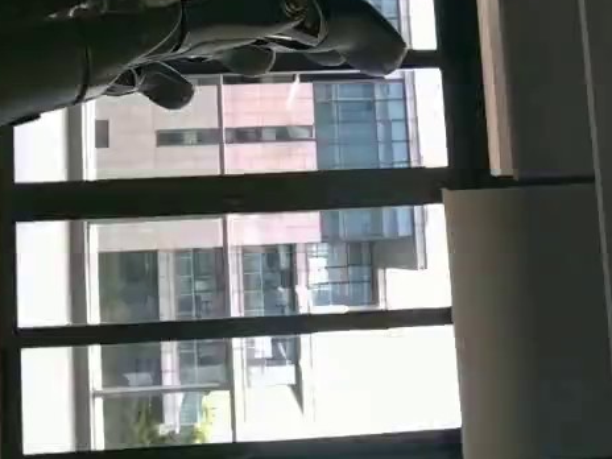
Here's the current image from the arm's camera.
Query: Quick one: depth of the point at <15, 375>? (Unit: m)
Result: around 2.26 m
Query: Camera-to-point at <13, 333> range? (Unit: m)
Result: around 2.27 m
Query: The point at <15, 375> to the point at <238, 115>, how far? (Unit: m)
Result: around 1.45 m
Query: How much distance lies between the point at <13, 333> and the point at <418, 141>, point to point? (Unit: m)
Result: around 1.91 m
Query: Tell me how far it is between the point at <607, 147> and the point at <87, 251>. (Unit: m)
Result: around 2.16 m
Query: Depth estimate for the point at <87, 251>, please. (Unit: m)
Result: around 2.34 m
